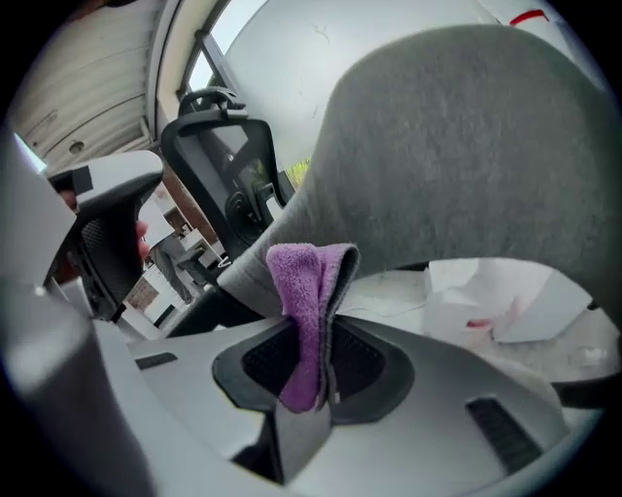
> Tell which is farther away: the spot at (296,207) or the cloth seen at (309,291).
The spot at (296,207) is the farther one.
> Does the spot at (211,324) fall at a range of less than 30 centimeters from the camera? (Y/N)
Y.
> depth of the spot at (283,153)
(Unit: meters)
That's 1.084 meters.
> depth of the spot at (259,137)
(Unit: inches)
Close to 20.7 inches.
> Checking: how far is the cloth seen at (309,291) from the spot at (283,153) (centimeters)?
128.7 centimeters
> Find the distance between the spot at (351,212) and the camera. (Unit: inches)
Looks like 6.2 inches.
